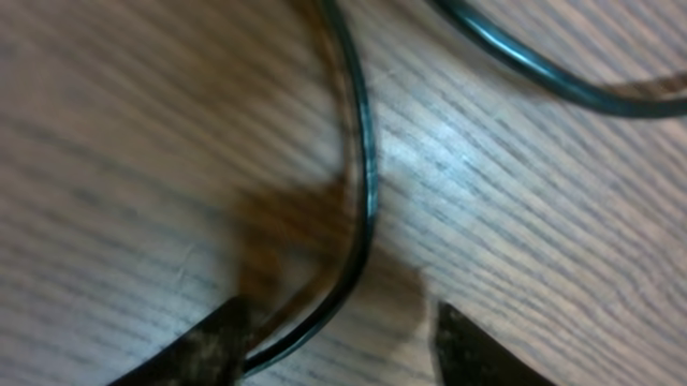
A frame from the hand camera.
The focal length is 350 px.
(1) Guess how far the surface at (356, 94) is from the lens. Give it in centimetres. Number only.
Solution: 8.5
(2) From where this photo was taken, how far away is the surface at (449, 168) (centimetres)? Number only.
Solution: 9.5
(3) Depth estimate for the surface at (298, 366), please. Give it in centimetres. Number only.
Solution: 10.5
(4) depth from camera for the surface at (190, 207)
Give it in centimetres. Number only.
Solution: 8.9
